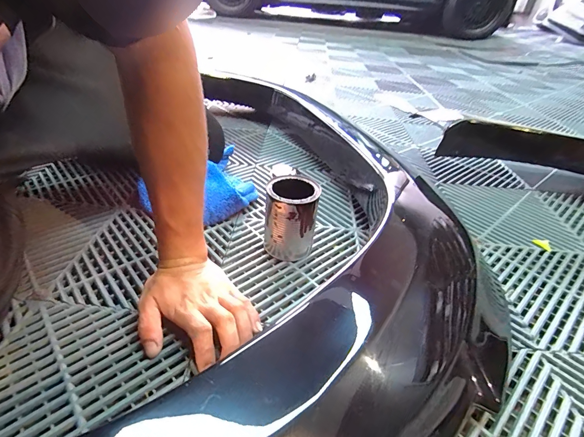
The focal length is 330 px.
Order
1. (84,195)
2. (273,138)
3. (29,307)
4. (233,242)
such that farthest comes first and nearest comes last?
(273,138) > (84,195) > (233,242) > (29,307)

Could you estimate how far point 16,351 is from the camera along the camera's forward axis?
0.342 metres

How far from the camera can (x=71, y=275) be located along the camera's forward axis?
16.92 inches

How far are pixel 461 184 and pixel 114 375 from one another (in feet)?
2.299

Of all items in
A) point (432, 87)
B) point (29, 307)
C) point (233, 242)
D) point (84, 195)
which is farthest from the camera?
point (432, 87)

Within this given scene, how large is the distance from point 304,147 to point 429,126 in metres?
0.482

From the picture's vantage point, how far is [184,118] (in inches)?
12.71

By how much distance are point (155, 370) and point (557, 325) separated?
490 mm

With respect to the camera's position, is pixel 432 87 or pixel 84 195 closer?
pixel 84 195

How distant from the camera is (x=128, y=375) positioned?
0.333 meters

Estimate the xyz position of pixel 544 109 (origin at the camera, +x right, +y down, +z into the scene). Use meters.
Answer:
(1.010, -0.437, 1.313)

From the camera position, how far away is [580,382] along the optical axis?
0.360 metres

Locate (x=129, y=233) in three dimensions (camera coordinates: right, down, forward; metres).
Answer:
(-0.250, 0.022, 0.504)

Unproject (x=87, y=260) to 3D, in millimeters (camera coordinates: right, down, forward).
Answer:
(-282, 58, 453)

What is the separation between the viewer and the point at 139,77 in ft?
0.945

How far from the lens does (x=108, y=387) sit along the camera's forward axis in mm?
322

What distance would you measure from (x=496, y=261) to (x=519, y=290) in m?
0.062

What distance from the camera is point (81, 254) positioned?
0.460 meters

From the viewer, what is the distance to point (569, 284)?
0.483 metres

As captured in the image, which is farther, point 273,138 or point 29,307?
point 273,138

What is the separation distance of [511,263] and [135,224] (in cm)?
59.6

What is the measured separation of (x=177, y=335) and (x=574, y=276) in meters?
0.572

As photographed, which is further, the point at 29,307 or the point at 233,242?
the point at 233,242
